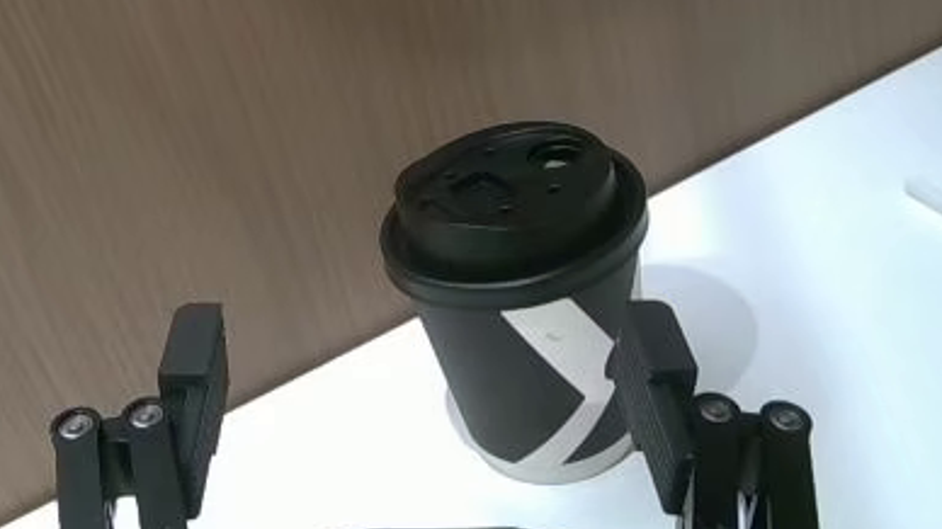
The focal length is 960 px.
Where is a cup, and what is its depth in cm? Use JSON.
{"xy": [513, 231], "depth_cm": 28.3}
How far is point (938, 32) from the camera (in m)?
0.542
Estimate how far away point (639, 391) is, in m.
0.165
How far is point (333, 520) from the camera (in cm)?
34.2
